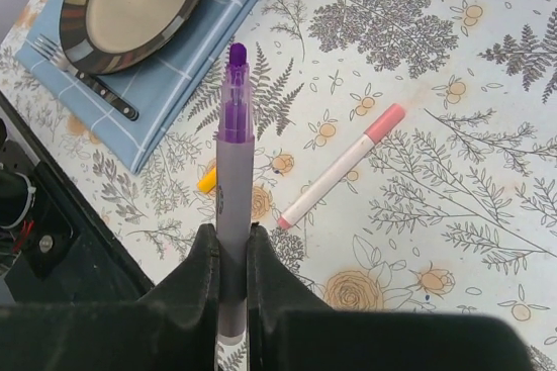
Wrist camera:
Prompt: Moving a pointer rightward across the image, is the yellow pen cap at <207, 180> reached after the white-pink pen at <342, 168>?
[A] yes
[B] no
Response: B

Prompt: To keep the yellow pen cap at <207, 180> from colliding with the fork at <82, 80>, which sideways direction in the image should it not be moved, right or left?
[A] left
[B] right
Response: A

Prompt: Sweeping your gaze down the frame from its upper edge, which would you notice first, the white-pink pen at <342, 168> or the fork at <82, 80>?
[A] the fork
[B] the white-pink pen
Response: A

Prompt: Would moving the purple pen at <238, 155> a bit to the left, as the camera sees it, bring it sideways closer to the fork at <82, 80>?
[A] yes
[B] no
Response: A

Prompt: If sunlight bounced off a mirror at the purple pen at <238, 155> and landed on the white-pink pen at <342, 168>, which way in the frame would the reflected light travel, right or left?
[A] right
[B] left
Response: A

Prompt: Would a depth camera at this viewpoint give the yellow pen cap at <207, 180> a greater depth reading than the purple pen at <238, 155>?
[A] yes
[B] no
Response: A

